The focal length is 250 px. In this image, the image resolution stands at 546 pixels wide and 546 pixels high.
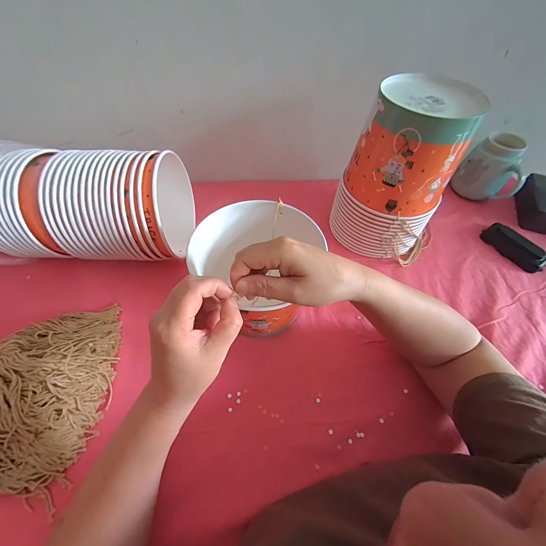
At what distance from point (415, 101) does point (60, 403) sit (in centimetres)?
57.5

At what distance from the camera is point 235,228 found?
0.344 meters

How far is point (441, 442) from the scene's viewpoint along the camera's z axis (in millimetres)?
313

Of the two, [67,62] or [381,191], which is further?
[67,62]

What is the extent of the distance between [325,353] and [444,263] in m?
0.287

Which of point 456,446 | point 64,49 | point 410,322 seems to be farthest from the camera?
point 64,49

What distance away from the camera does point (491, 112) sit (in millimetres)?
561

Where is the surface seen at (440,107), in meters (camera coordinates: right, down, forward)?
(0.213, -0.211, 0.323)

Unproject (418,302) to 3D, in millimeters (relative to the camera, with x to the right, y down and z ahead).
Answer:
(156, 32, 273)

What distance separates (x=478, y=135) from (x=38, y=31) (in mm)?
784

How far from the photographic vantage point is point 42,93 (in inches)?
17.56

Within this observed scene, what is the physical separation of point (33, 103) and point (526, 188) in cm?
94.6

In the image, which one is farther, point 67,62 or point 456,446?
point 67,62

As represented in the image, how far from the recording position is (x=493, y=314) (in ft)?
1.328

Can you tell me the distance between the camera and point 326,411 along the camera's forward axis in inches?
12.97

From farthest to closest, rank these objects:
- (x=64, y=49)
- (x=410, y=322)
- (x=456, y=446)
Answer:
(x=64, y=49) → (x=456, y=446) → (x=410, y=322)

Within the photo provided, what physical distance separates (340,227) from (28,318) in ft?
1.756

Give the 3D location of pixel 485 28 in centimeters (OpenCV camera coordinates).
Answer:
(41.2, -47.4, 49.3)

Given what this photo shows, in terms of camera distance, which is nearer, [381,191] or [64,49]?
[381,191]

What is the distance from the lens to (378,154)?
34.3 cm

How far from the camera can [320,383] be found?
347mm

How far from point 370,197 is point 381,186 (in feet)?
0.074

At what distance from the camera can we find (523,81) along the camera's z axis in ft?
1.525
